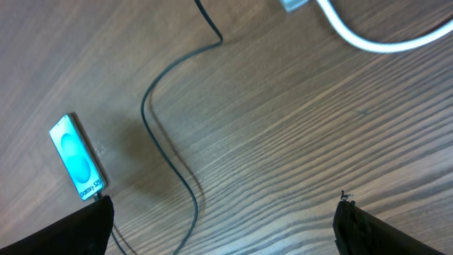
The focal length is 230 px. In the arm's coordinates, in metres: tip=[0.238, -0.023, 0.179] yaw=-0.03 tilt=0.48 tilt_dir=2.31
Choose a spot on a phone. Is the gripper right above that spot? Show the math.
Phone: pixel (76, 156)
Where the gripper would land: (280, 143)
Offset right in the picture ≈ -0.345 m
Offset up in the picture ≈ -0.043 m
Picture right, in the arm's axes = (cos(yaw), sin(yaw)) = (cos(-0.03), sin(-0.03)) = (1.000, -0.030)
Picture up, in the arm's axes = (-sin(yaw), cos(yaw)) = (0.030, 1.000)
Move = offset right × picture right + offset up × picture up = -0.345 × (1.000, -0.030) + (-0.043) × (0.030, 1.000) = (-0.346, -0.033) m
Goal = tip + move = (0.238, -0.023) + (-0.346, -0.033) = (-0.108, -0.056) m
Length of the move = √((-0.346)² + (-0.033)²) = 0.348 m
Lined up (within 0.02 m)? 0.348 ≥ 0.02, so no
